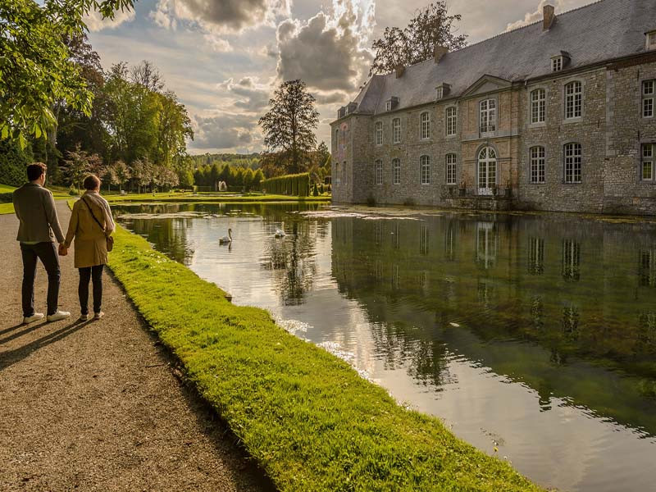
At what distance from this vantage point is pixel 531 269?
1034cm

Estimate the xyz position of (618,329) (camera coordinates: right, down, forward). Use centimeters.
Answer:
(375, 107, 619)

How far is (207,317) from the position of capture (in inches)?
242

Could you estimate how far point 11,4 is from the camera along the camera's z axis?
5289 millimetres

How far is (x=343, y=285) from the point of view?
892 cm

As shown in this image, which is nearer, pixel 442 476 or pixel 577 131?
pixel 442 476

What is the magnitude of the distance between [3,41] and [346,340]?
5.04 metres

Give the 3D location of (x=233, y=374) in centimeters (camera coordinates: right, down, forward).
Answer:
(-84, 114, 428)

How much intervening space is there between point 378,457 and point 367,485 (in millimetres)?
284

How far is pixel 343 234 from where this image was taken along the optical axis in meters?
17.1

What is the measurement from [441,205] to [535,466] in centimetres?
3482

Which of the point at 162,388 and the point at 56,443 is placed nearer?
the point at 56,443

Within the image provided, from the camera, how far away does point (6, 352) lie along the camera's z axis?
201 inches

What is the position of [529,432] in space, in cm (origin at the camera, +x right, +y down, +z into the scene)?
(155, 143, 369)

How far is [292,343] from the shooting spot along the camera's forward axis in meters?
5.25

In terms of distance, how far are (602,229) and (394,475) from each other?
18.7 m

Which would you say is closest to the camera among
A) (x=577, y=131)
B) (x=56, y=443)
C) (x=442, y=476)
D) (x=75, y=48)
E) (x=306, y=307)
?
(x=442, y=476)

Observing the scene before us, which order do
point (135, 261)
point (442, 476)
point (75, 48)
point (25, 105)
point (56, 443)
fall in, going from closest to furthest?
point (442, 476)
point (56, 443)
point (25, 105)
point (135, 261)
point (75, 48)

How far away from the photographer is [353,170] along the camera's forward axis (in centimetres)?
4497

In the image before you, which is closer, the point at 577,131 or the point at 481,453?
the point at 481,453

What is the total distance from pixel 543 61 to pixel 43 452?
32922 millimetres

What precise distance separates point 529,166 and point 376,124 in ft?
57.1

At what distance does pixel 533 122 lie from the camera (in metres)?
29.9
